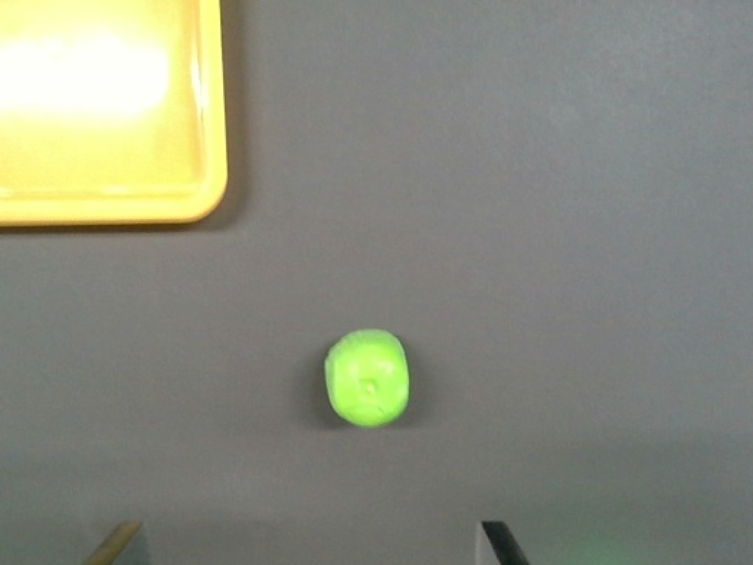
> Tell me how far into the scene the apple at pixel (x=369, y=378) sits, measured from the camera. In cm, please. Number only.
41.4
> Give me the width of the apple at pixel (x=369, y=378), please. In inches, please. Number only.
2.5
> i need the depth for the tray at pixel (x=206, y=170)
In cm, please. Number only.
42.7
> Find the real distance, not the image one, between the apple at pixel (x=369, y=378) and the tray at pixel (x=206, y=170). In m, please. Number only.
0.201
